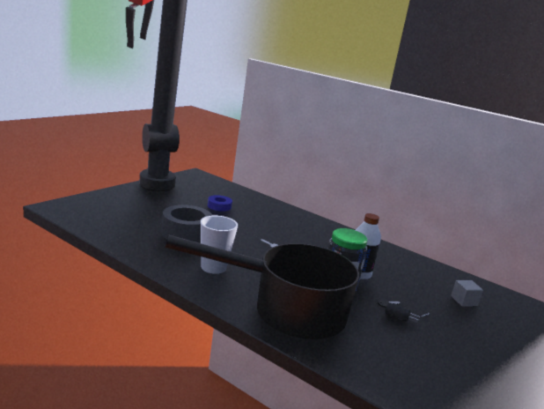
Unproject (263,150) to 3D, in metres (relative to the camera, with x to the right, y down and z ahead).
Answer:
(-0.028, -0.182, 1.713)

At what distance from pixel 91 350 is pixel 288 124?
4.159 feet

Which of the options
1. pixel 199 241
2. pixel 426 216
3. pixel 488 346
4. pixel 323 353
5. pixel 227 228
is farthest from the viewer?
pixel 426 216

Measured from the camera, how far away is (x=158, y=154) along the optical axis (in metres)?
1.353

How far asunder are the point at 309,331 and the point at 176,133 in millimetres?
720

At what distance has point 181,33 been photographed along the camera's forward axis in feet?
4.060

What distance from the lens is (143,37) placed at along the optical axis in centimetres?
155.8

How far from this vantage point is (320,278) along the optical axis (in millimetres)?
980

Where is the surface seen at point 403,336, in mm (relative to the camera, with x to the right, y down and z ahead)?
(232, 232, 897)

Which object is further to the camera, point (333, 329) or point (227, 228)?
point (227, 228)

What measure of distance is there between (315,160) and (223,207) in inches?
16.67

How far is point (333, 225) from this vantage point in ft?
4.377

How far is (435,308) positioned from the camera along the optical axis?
3.303ft

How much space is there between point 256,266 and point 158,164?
23.84 inches

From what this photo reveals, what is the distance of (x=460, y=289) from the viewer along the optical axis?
1.033 m

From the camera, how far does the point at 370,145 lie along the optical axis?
1.489 meters

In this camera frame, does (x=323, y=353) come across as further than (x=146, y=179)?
No
